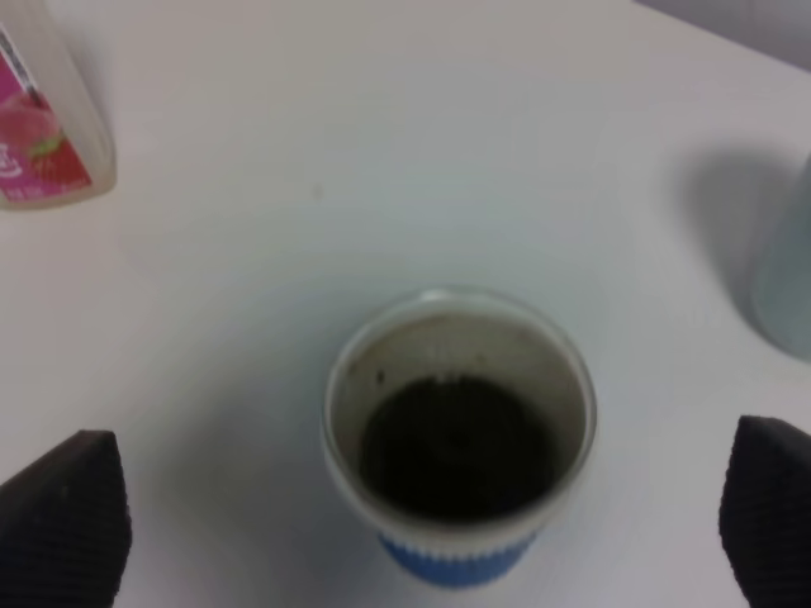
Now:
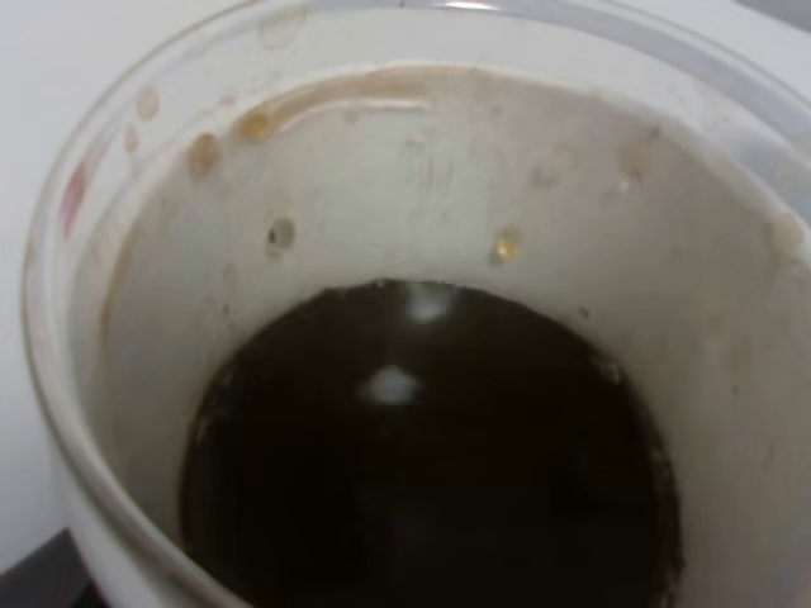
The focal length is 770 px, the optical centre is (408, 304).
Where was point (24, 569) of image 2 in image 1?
on the gripper
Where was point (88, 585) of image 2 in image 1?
on the gripper
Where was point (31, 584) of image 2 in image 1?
on the gripper
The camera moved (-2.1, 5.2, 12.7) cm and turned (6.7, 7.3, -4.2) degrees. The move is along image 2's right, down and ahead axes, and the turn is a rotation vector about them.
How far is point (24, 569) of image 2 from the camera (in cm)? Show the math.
In image 1: it moves with the camera, so can't triangulate
Depth by eye ~ 8.4 cm
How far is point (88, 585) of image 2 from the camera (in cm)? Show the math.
In image 1: it moves with the camera, so can't triangulate
Depth by eye ~ 8.6 cm
